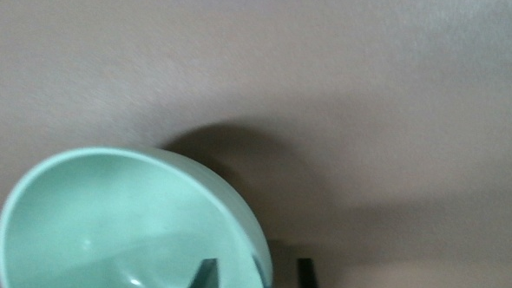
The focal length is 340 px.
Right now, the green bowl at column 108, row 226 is 9.0 cm from the gripper tips.
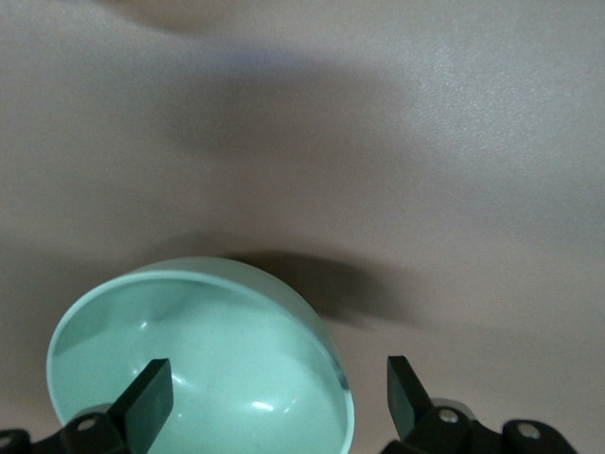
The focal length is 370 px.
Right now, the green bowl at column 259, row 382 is 4.5 cm from the gripper tips.
